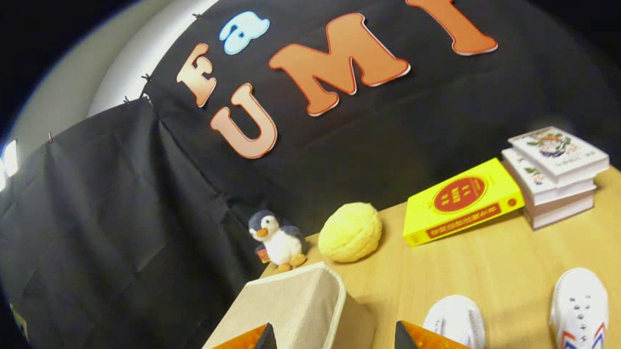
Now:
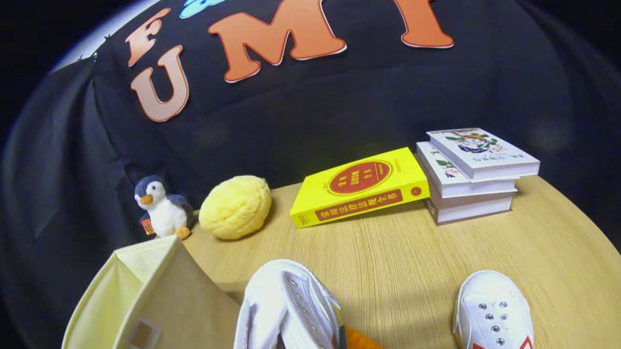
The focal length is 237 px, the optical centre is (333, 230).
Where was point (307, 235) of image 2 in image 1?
[421, 252]
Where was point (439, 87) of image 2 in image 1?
[502, 92]
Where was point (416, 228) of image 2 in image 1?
[516, 236]
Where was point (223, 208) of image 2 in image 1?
[342, 236]
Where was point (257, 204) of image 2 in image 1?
[372, 229]
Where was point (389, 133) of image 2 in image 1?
[474, 144]
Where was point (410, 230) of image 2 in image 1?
[510, 238]
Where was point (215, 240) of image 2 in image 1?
[334, 263]
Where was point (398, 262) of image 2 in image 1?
[505, 269]
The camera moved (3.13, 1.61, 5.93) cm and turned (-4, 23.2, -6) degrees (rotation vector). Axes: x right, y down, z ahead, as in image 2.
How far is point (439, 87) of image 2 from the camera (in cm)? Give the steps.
Same point in image 1: (502, 92)
Lens distortion: too large to triangulate
Depth by eye ≈ 49.0 cm
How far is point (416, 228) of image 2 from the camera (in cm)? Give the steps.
Same point in image 1: (516, 236)
Lens distortion: too large to triangulate
Depth by eye ≈ 37.9 cm
